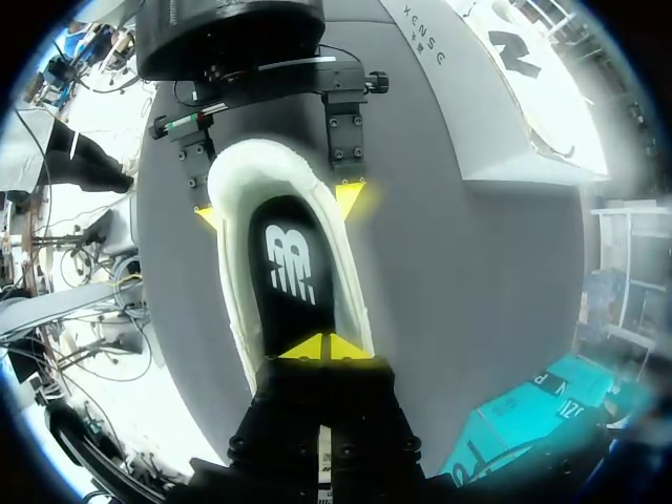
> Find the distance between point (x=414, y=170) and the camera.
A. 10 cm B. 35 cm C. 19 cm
C
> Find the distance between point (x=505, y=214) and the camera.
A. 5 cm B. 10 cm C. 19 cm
C
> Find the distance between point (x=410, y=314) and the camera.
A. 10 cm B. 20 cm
B
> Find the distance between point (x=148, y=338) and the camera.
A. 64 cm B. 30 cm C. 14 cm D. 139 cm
A
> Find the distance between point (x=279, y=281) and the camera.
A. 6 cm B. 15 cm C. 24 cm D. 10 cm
B
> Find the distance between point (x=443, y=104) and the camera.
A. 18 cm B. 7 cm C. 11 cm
A
